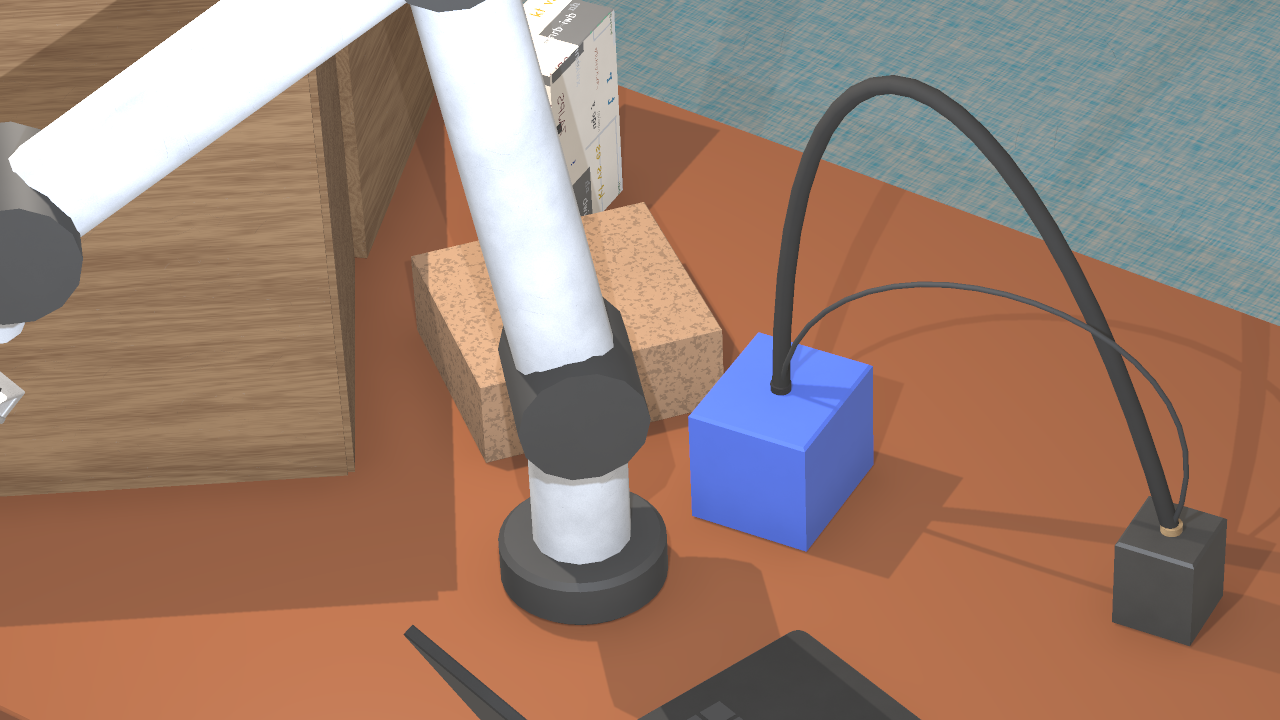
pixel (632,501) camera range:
9 feet
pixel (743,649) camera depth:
9 feet
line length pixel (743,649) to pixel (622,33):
6 feet
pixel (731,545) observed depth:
9 feet
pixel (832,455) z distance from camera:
9 feet
